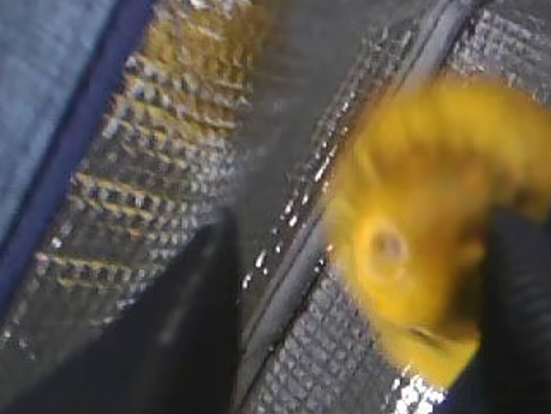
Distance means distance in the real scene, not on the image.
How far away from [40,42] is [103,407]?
0.206 feet

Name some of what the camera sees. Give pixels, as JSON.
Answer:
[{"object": "yellow pear", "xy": [440, 207]}]

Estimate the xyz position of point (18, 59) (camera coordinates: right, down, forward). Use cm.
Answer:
(-3.7, -2.1, 12.4)

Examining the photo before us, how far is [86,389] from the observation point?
3.24 inches

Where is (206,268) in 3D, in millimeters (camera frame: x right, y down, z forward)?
(-8, 7, 103)

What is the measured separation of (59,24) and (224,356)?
0.052 meters

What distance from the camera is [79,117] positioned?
126mm

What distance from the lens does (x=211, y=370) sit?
10.5 cm

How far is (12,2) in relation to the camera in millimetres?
121

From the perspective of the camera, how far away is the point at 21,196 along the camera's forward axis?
0.130 meters

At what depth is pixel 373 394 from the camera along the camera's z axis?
290mm

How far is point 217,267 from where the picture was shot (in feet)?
0.346

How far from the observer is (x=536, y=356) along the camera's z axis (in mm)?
92
